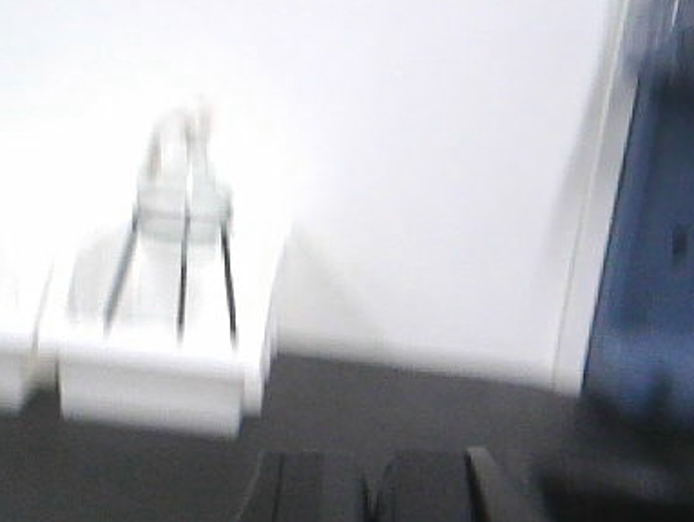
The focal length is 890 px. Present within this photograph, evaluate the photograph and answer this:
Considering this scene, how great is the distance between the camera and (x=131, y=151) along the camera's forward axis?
834mm

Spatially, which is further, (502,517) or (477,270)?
(477,270)

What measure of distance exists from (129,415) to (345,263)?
0.891 ft

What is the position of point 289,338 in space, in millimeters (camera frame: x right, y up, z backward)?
(-56, -76, -866)

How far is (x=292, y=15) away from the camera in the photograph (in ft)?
2.637

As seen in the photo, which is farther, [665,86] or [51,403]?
[665,86]

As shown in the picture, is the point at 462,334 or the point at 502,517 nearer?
the point at 502,517

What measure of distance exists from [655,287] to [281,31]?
0.411 m

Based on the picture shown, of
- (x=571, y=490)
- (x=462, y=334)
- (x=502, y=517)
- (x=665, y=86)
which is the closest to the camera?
(x=502, y=517)

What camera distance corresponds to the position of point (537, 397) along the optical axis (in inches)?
31.41

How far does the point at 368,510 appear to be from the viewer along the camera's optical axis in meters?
0.100

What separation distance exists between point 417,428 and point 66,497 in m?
0.276

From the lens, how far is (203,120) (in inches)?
28.09

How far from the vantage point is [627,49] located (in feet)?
2.395

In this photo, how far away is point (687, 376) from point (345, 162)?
0.357 meters

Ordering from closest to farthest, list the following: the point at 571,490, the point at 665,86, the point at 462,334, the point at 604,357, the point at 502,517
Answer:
the point at 502,517, the point at 571,490, the point at 665,86, the point at 604,357, the point at 462,334

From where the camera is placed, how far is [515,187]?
83.0cm

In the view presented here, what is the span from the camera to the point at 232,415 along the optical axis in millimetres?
657

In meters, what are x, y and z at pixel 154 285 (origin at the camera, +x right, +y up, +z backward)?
(-0.167, -0.022, -0.781)

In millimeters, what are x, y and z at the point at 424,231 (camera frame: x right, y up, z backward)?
(74, 28, -841)

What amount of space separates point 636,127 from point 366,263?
27.5 cm

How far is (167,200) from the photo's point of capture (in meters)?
0.699
